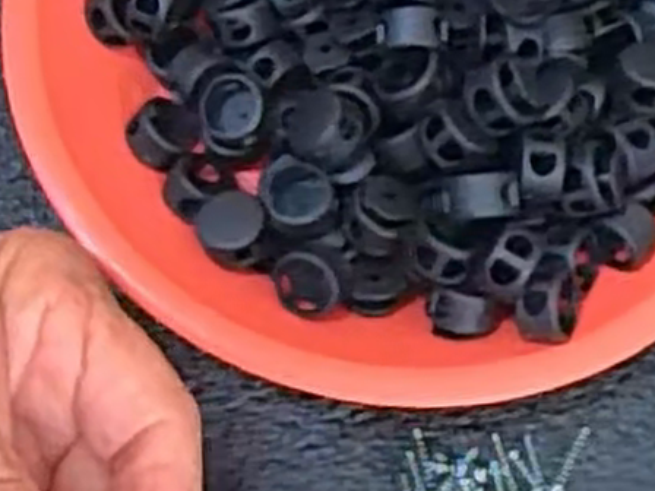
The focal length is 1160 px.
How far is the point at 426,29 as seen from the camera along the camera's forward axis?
277mm

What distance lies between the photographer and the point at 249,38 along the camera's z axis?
292 mm

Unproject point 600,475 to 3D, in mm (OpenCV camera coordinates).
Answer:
(66, 56, 287)

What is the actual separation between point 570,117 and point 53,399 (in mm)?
137

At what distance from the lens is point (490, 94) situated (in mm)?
267

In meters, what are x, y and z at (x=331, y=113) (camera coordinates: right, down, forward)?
(0.001, -0.031, 0.274)

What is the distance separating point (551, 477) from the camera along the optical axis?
0.935ft

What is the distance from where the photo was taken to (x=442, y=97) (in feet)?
0.907

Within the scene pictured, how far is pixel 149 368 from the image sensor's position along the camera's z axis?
23.1 cm

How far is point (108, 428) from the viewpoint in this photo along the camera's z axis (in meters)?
0.228

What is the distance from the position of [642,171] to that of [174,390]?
0.130 meters

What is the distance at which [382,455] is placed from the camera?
11.17 inches

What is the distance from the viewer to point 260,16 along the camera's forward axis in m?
0.292

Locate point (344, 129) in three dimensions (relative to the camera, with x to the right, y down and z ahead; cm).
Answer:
(0.4, -2.8, 27.4)
